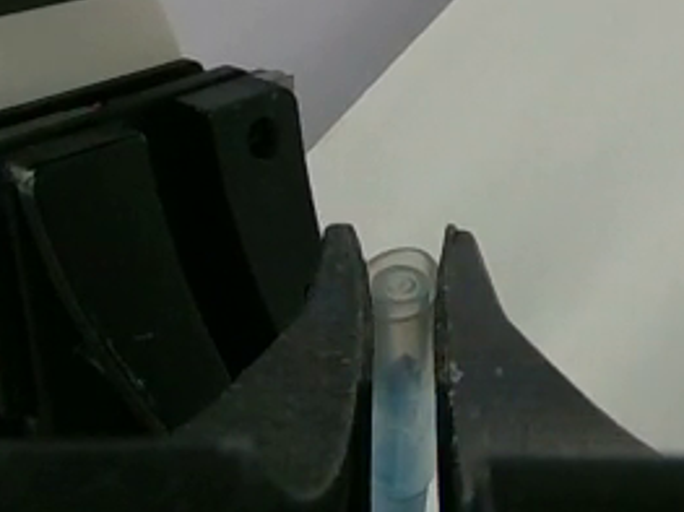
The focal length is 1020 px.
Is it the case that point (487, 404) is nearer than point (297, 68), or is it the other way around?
point (487, 404)

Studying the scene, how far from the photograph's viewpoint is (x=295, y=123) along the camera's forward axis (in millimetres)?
192

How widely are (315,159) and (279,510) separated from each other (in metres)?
0.685

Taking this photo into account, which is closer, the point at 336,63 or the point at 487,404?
the point at 487,404

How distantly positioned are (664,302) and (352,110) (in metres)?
0.330

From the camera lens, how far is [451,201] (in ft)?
1.970

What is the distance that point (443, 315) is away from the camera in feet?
0.371

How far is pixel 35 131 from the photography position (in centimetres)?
16.8

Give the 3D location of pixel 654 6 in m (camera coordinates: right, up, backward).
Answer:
(0.186, 0.148, -0.581)

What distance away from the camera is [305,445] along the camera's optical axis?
80 millimetres

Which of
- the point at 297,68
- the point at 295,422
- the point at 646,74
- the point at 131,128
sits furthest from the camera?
the point at 297,68

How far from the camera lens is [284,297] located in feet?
0.615

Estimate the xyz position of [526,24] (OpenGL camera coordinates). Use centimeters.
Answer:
(12.3, 15.3, -65.5)

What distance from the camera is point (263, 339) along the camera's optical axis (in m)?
0.187

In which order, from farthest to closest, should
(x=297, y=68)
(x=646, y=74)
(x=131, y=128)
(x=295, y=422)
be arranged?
1. (x=297, y=68)
2. (x=646, y=74)
3. (x=131, y=128)
4. (x=295, y=422)

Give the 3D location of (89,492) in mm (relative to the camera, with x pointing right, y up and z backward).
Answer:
(-8, -8, -36)

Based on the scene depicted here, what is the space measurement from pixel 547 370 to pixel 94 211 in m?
0.090

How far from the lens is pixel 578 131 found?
0.563 metres

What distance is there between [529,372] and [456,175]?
0.522 metres

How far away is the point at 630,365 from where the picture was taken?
1.491 ft

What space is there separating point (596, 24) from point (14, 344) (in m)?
0.507

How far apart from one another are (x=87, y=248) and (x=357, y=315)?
6.5 centimetres
